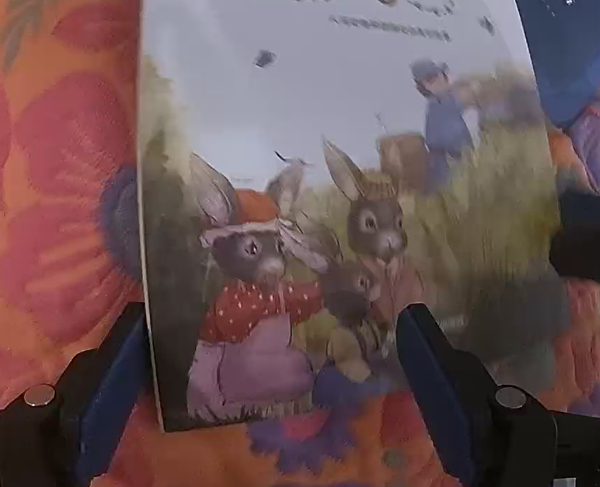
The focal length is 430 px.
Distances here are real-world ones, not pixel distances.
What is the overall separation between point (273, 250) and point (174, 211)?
1.18 inches

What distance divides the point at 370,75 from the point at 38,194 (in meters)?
0.114

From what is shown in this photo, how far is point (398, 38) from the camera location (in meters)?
0.140

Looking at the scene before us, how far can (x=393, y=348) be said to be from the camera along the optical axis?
0.136 m

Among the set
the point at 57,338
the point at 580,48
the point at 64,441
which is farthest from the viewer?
the point at 580,48

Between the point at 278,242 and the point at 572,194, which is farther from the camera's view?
the point at 572,194

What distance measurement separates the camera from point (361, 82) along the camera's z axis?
135 mm

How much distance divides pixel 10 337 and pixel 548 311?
0.198 metres

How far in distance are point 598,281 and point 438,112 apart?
8.1cm

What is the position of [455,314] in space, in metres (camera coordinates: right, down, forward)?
(0.055, 0.026, 0.144)

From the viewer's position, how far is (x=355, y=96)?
134 millimetres

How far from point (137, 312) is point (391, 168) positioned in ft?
0.291

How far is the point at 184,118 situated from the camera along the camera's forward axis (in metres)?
0.116

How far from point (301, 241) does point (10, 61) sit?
0.114 m

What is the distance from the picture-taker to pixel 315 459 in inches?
5.06

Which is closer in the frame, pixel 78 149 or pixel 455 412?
pixel 455 412

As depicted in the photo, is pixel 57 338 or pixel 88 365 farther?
pixel 57 338

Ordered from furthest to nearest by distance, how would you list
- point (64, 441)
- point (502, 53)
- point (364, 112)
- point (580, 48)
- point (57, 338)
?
1. point (580, 48)
2. point (502, 53)
3. point (364, 112)
4. point (57, 338)
5. point (64, 441)

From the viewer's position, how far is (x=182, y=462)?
0.116 meters

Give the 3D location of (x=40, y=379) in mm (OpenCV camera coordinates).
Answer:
(-75, 43, 107)

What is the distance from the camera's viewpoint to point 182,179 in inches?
4.54

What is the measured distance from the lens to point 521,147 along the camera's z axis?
0.514ft

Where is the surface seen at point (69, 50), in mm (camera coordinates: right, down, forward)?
(-76, -63, 118)
